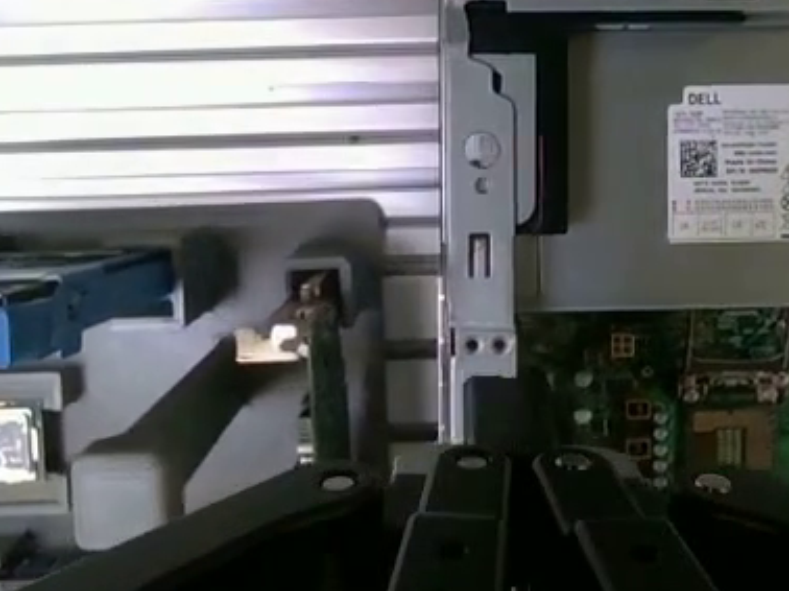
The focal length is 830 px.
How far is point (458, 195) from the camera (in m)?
0.21
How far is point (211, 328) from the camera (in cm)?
37.4
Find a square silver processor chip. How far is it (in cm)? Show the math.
Location: (1, 431)
Endpoints: (2, 404), (2, 483)
Size in pixels = 483 - 404 = 79 px
Real size ~ 3.6 cm
Distance from the camera = focal length * real size / size in pixels = 830 * 3.6 / 79 = 37.8 cm
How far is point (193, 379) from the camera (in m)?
0.32
